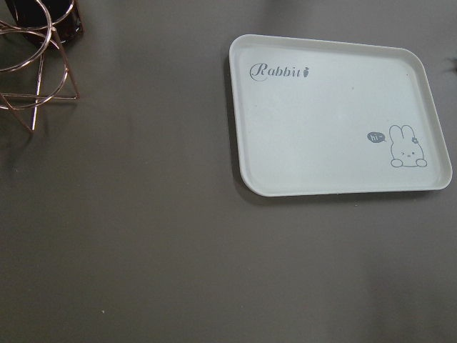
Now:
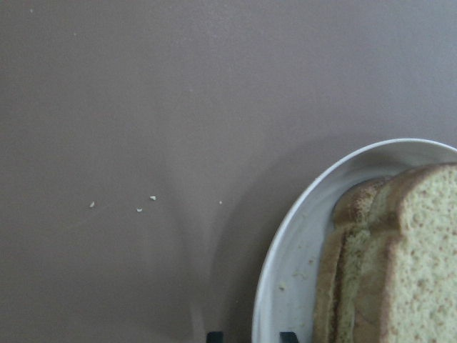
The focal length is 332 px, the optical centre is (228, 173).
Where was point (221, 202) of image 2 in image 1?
out of view
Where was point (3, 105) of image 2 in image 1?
out of view
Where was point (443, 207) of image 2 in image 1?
out of view
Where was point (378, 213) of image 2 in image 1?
out of view
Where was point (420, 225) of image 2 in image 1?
out of view
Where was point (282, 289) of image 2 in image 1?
out of view
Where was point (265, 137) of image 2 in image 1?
out of view
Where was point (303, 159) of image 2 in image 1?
out of view
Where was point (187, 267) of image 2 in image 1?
out of view
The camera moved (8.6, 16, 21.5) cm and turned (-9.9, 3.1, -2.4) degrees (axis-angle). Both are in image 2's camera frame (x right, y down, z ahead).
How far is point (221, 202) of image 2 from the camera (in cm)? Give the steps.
In image 1: out of view, so can't triangulate
Depth by eye ≈ 17.9 cm
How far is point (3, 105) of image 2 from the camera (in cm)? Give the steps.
In image 1: out of view, so can't triangulate
Depth by eye ≈ 15.3 cm
